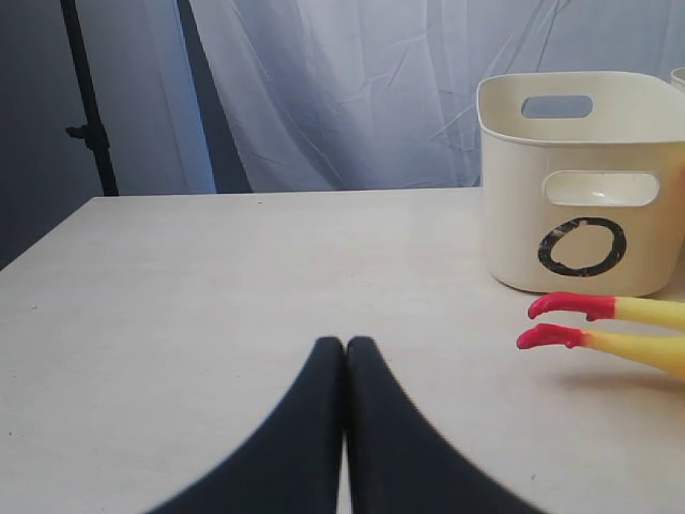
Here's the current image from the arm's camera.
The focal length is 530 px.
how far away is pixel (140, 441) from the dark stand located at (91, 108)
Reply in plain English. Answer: Between the dark stand located at (91, 108) and pixel (140, 441), the distance is 58.2 centimeters.
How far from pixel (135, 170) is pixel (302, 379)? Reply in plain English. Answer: The distance from pixel (302, 379) to pixel (135, 170) is 114.0 centimeters.
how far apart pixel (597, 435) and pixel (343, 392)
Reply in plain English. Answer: The estimated distance from pixel (343, 392) to pixel (597, 435) is 30.6 centimeters.
